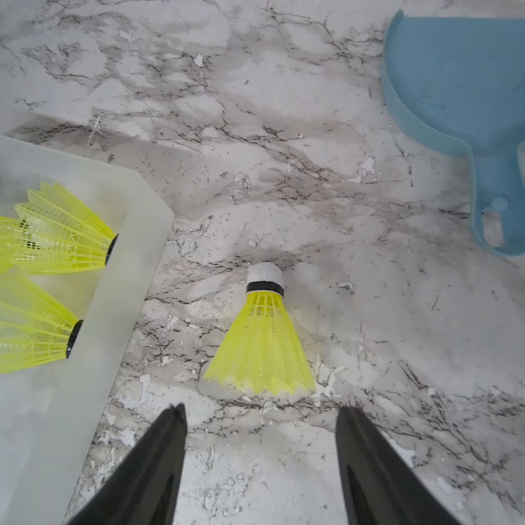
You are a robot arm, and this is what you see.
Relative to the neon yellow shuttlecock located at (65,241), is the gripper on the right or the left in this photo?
right
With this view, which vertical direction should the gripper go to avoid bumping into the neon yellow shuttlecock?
down
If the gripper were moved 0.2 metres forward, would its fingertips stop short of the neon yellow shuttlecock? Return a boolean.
False
